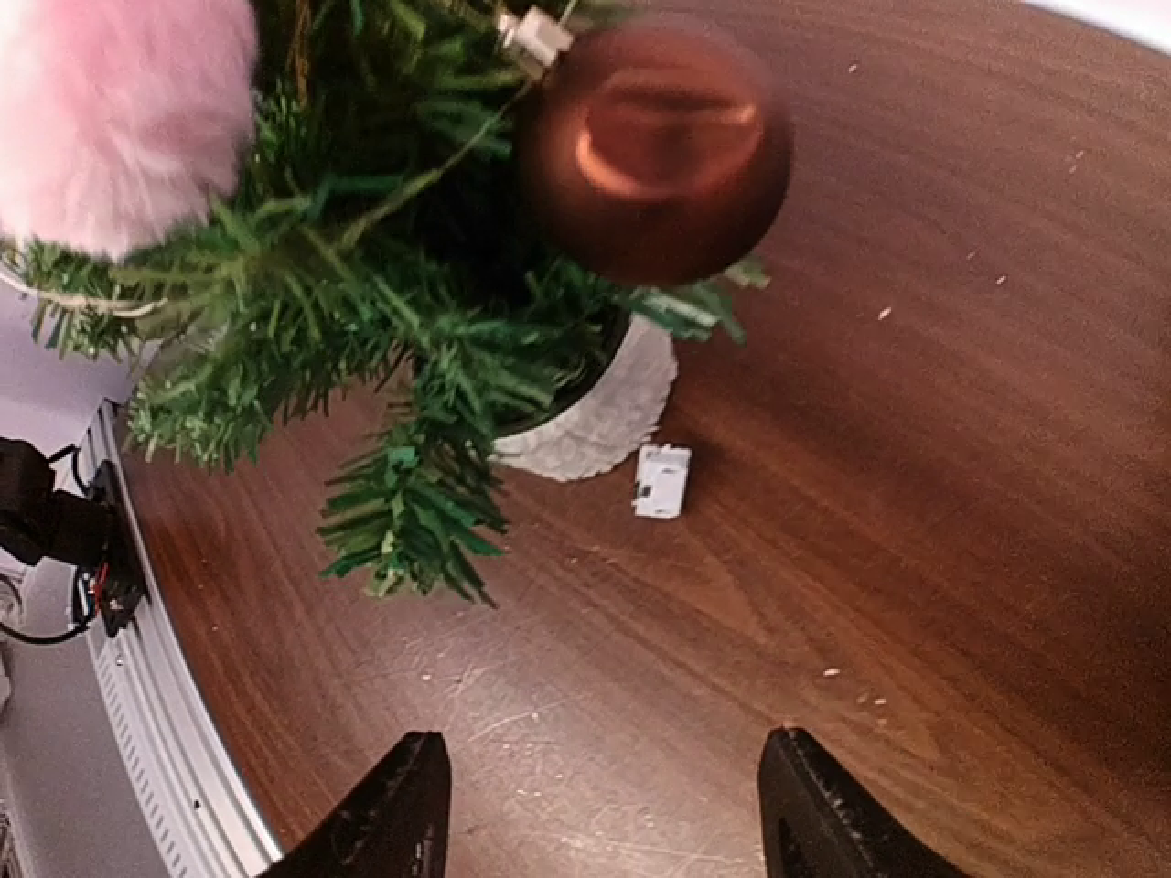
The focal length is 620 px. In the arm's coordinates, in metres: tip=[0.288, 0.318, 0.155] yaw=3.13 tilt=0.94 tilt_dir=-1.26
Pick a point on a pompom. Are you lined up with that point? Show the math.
Pompom: at (123, 92)
Going straight down, the gripper lands at: (757, 734)
Error right in the picture: about -0.026 m
Error up in the picture: about 0.074 m
Picture right, in the arm's axes = (cos(yaw), sin(yaw)) = (cos(3.13), sin(3.13)) = (-1.000, 0.012)
Picture up, in the arm's axes = (-sin(yaw), cos(yaw)) = (-0.012, -1.000)
Move = error right * picture right + error up * picture up = -0.026 * (-1.000, 0.012) + 0.074 * (-0.012, -1.000) = (0.025, -0.074) m
Goal = tip + move = (0.288, 0.318) + (0.025, -0.074) = (0.313, 0.244) m
Distance to move = sqrt(0.025^2 + (-0.074)^2) = 0.078 m
Lined up (within 0.02 m)? 0.078 >= 0.02, so no
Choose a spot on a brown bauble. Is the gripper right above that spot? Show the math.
Brown bauble: at (655, 132)
Going straight down, the gripper lands at: (757, 734)
Error right in the picture: about 0.029 m, after correcting for the viewing angle (in raw pixels, the point is left of the landing spot)
Error up in the picture: about 0.082 m
Picture right, in the arm's axes = (cos(yaw), sin(yaw)) = (cos(3.13), sin(3.13)) = (-1.000, 0.012)
Picture up, in the arm's axes = (-sin(yaw), cos(yaw)) = (-0.012, -1.000)
Move = error right * picture right + error up * picture up = 0.029 * (-1.000, 0.012) + 0.082 * (-0.012, -1.000) = (-0.030, -0.082) m
Goal = tip + move = (0.288, 0.318) + (-0.030, -0.082) = (0.258, 0.236) m
Distance to move = sqrt((-0.030)^2 + (-0.082)^2) = 0.087 m
Lined up (within 0.02 m)? 0.087 >= 0.02, so no
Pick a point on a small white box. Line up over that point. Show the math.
Small white box: at (665, 465)
Going straight down, the gripper lands at: (757, 734)
Error right in the picture: about -0.023 m
Error up in the picture: about 0.104 m
Picture right, in the arm's axes = (cos(yaw), sin(yaw)) = (cos(3.13), sin(3.13)) = (-1.000, 0.012)
Picture up, in the arm's axes = (-sin(yaw), cos(yaw)) = (-0.012, -1.000)
Move = error right * picture right + error up * picture up = -0.023 * (-1.000, 0.012) + 0.104 * (-0.012, -1.000) = (0.022, -0.104) m
Goal = tip + move = (0.288, 0.318) + (0.022, -0.104) = (0.310, 0.214) m
Distance to move = sqrt(0.022^2 + (-0.104)^2) = 0.106 m
Already lined up (within 0.02 m)? 0.106 >= 0.02, so no
